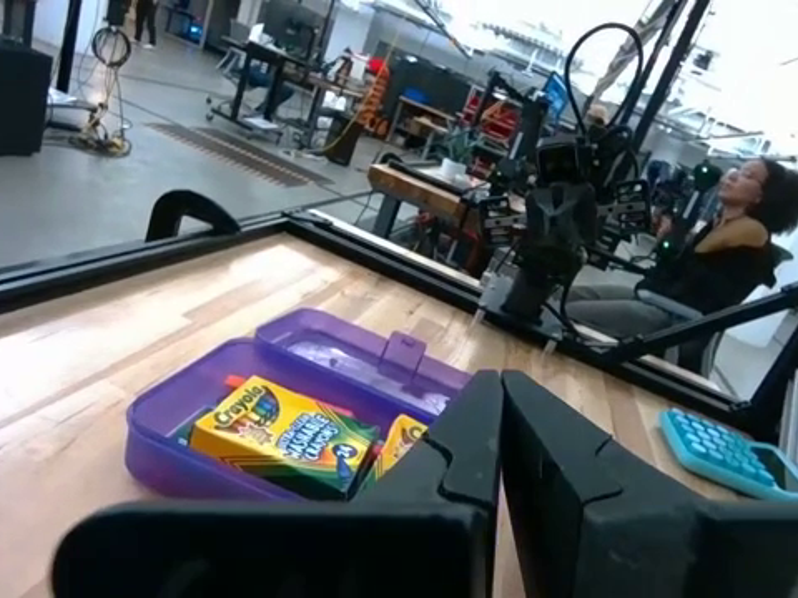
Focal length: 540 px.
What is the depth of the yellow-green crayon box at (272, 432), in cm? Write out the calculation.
Actual size ≈ 9.7 cm
Edges: (216, 408), (360, 469)
Apparent size = √((360 - 216)² + (469 - 408)²) = 156 px
Depth = focal length · actual size / apparent size = 540 · 9.7 / 156 = 33.6 cm
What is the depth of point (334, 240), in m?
0.792
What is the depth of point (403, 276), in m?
0.785
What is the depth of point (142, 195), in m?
3.134
